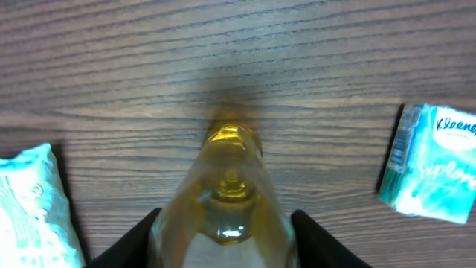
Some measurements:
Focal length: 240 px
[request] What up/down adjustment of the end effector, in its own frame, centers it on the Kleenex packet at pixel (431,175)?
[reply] 2.2 centimeters down
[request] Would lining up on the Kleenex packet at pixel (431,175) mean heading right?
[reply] Yes
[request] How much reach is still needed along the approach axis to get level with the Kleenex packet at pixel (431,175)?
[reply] About 6.4 centimeters
